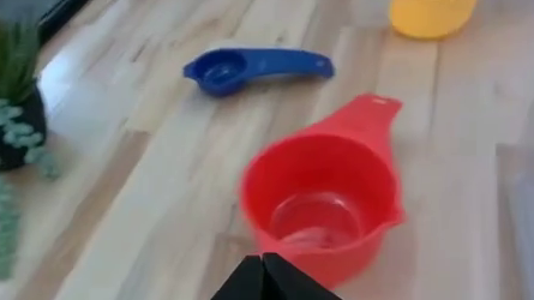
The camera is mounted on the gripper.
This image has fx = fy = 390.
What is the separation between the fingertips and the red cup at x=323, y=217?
That's about 147 mm.

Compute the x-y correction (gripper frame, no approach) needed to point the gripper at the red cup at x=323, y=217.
It's 52 mm right and 37 mm down.

